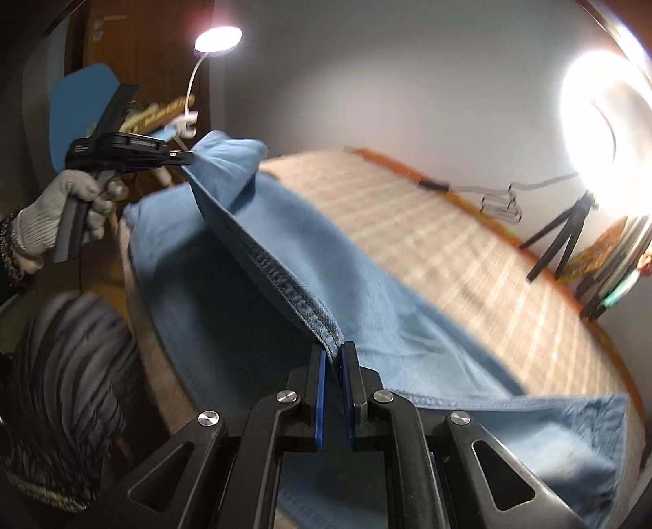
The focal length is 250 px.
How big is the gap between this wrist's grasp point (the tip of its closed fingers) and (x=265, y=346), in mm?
91

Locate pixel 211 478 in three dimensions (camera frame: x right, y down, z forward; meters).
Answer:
(-0.030, 0.052, 0.045)

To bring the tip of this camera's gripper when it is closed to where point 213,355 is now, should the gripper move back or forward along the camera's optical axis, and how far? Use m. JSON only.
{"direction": "forward", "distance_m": 0.066}

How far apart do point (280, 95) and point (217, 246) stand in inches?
34.53

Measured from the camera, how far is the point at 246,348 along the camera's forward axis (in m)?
0.201

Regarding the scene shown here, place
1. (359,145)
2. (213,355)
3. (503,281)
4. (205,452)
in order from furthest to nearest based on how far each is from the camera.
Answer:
(359,145) > (503,281) > (213,355) > (205,452)

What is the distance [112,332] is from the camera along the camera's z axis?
138 millimetres

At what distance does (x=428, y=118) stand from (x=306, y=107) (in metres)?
0.480

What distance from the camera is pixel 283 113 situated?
84.5 cm

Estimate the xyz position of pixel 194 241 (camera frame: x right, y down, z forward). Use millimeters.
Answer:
(-166, -52, 288)

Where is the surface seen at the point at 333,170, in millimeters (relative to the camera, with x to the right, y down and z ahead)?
(19, -221, 465)

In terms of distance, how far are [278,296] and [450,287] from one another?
0.764ft

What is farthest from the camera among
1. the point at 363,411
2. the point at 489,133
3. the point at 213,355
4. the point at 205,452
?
the point at 489,133

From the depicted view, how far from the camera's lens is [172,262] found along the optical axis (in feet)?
0.859

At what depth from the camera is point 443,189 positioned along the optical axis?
452mm

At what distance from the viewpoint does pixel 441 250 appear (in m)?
0.326

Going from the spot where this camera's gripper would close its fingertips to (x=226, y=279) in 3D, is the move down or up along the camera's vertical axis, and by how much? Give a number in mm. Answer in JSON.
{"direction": "up", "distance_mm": 39}

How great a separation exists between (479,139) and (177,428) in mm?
648

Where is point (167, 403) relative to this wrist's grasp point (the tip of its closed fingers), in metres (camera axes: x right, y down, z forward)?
(-0.133, 0.066, 0.033)

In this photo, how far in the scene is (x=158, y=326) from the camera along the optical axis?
20.7cm

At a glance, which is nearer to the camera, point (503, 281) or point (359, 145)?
point (503, 281)

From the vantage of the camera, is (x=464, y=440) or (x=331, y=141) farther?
(x=331, y=141)

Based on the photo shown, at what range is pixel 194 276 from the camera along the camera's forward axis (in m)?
0.251

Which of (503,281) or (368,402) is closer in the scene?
(368,402)

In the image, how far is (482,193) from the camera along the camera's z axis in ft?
1.455

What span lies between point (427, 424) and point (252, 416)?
5.5 cm

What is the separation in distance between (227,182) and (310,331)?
24.3 centimetres
